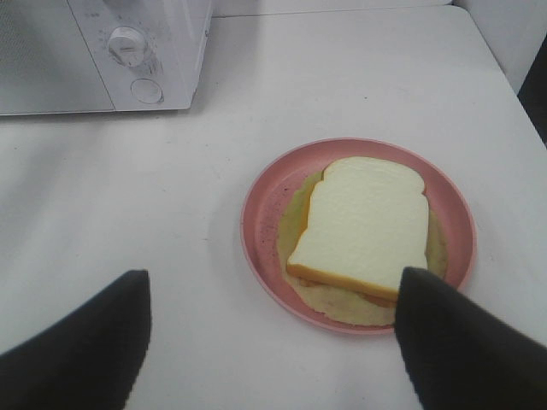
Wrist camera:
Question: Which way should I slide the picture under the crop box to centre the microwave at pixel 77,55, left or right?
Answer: right

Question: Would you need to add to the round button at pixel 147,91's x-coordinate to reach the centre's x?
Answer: yes

